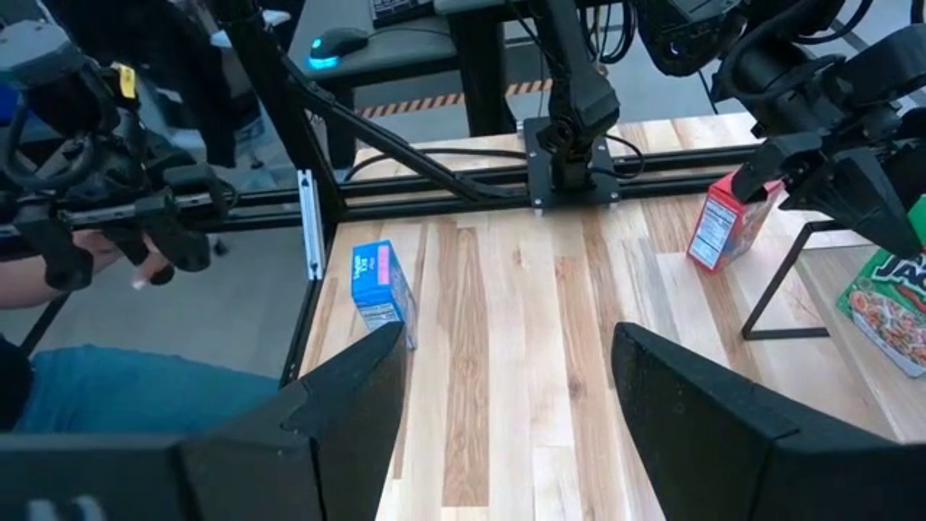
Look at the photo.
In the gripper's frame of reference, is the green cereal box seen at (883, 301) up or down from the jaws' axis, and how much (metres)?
down 0.089 m

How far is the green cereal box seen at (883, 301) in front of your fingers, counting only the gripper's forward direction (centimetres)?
about 21.2 cm

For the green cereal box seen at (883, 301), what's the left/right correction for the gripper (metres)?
right 0.291 m

